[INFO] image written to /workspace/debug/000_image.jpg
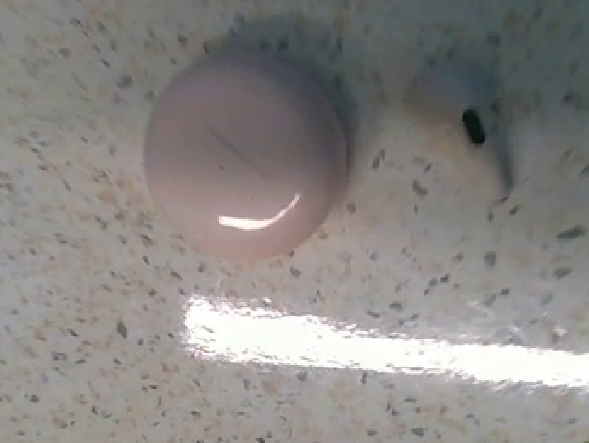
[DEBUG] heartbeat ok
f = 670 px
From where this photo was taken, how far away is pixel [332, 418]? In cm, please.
18 cm.
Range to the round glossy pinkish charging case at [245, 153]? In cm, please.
15 cm.
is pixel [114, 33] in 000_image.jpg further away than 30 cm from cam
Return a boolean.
False
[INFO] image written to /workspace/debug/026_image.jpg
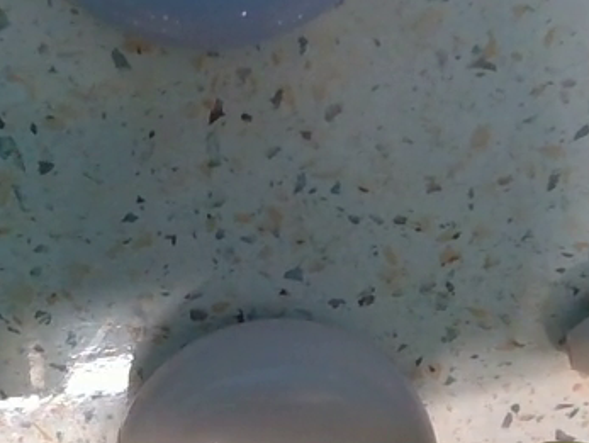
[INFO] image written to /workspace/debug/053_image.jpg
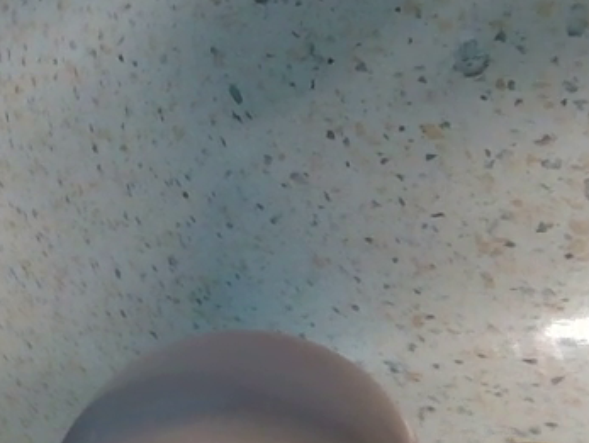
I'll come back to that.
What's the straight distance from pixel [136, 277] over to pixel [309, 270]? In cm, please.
8 cm.
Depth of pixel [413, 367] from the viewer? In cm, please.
19 cm.
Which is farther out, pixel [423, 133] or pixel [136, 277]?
Pixel [136, 277].
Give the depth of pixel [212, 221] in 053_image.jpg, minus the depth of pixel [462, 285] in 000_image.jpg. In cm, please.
5 cm.
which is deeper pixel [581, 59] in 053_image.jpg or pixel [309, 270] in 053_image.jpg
Pixel [309, 270] in 053_image.jpg.
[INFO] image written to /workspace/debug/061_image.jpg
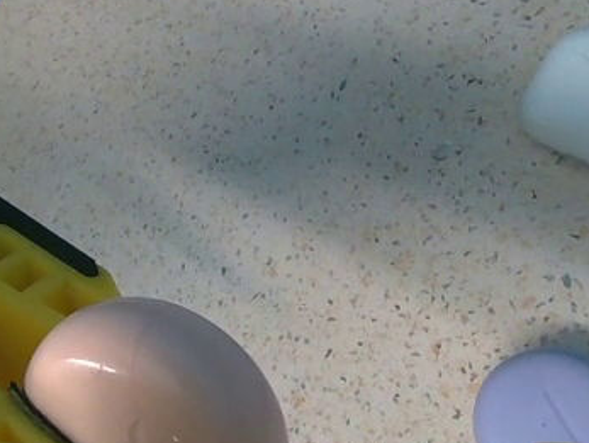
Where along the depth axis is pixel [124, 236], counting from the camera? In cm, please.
37 cm.
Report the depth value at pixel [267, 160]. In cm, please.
33 cm.
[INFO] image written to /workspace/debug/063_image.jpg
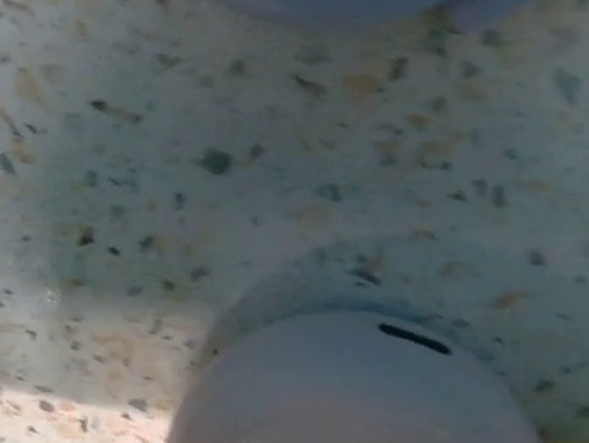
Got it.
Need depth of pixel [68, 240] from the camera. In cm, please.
9 cm.
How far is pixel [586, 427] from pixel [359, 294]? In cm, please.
3 cm.
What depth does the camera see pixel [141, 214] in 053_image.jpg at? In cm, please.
22 cm.
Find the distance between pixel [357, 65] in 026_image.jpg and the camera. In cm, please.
10 cm.
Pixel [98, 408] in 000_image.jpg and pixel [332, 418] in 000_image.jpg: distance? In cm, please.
8 cm.
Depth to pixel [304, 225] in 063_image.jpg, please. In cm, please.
9 cm.
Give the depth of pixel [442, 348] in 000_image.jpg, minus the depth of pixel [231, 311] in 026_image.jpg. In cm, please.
6 cm.
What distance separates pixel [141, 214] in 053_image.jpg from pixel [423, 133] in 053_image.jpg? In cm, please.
10 cm.
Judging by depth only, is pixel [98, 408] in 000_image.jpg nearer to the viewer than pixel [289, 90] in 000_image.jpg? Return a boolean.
False
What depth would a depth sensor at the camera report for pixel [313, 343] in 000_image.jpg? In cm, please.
18 cm.
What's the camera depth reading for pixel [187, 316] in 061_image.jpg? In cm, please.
11 cm.
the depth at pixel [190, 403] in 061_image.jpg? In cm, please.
10 cm.
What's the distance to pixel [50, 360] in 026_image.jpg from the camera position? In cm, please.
10 cm.
